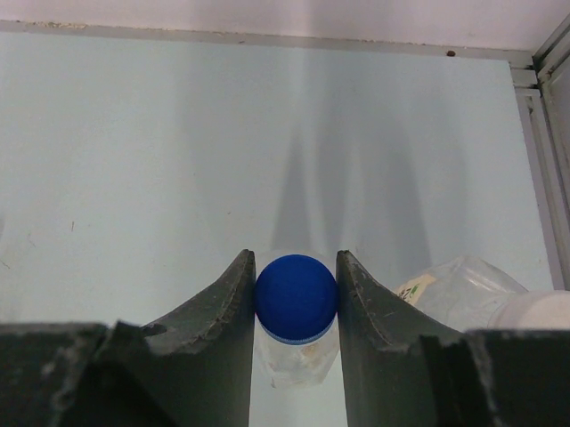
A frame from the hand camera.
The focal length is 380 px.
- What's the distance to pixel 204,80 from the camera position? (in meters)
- 0.439 m
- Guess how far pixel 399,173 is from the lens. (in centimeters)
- 40.1 cm
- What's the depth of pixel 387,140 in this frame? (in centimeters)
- 41.5 cm
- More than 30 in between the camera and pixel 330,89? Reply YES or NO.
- NO
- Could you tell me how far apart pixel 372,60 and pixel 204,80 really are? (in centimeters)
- 19.9 cm
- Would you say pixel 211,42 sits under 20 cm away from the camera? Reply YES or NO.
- NO
